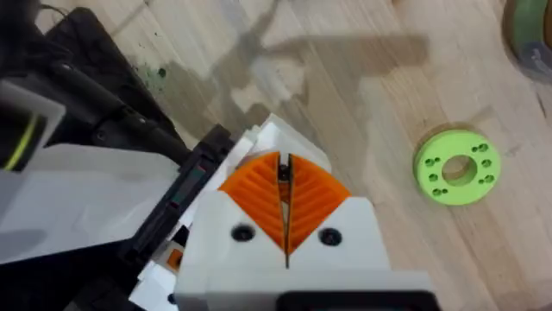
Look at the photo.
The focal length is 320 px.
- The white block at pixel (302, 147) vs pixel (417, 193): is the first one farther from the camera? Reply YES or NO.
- NO
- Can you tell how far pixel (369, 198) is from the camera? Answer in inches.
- ~15.4 inches
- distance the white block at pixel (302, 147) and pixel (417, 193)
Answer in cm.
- ~23.9 centimeters
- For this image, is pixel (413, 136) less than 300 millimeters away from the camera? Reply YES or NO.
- NO
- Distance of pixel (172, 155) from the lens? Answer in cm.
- ~19.4 centimeters
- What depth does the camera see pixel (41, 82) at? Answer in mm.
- ~180 millimeters
